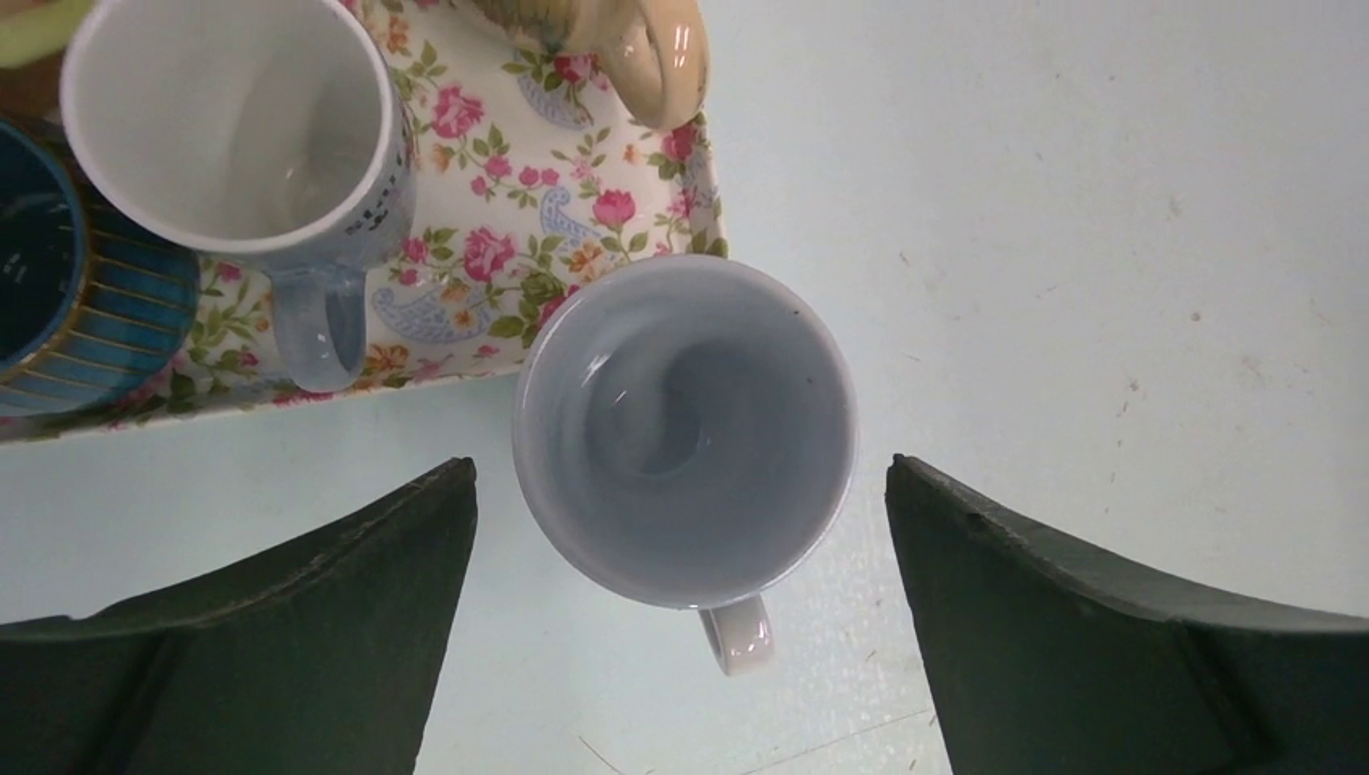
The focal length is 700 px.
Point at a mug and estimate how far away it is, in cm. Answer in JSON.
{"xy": [234, 120], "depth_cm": 20.2}
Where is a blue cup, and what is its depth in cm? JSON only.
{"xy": [97, 278], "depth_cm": 17.7}
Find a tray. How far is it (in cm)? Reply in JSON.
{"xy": [562, 192], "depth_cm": 25.9}
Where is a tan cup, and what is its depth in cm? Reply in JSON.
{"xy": [643, 36], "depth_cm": 20.4}
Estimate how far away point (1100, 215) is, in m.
0.306
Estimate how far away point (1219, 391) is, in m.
0.311
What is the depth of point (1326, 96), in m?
0.335
